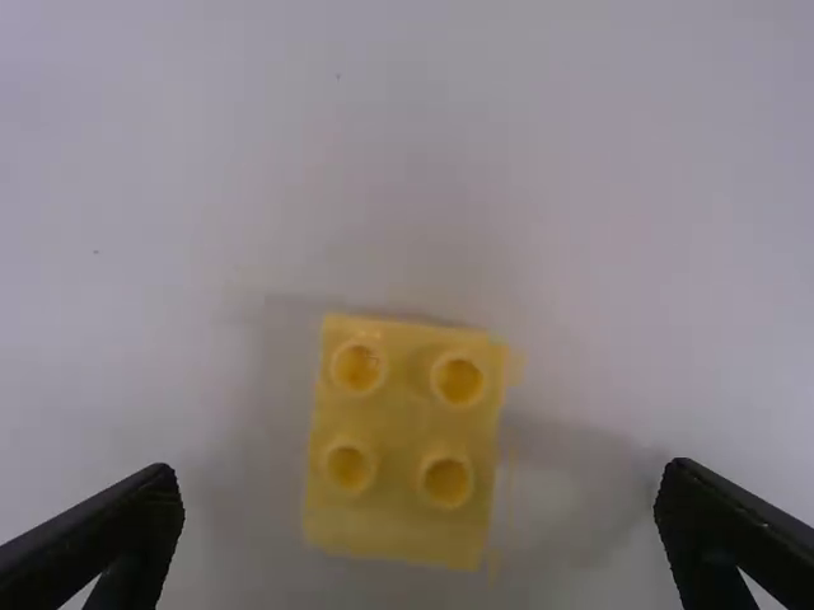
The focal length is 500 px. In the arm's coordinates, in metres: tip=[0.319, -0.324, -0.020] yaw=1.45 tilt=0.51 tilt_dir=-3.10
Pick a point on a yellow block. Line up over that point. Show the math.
Yellow block: pixel (400, 442)
Where the gripper would land: (424, 475)
Gap right in the picture ≈ -0.002 m
Gap up in the picture ≈ 0.011 m
Picture right, in the arm's axes = (cos(yaw), sin(yaw)) = (cos(1.45), sin(1.45)) = (0.121, 0.993)
Picture up, in the arm's axes = (-sin(yaw), cos(yaw)) = (-0.993, 0.121)
Move = gap right · picture right + gap up · picture up = -0.002 · (0.121, 0.993) + 0.011 · (-0.993, 0.121) = (-0.011, -0.001) m
Goal = tip + move = (0.319, -0.324) + (-0.011, -0.001) = (0.308, -0.325) m
Length of the move = √((-0.011)² + (-0.001)²) = 0.011 m
Lined up before the move (within 0.02 m)? 0.011 < 0.02, so yes
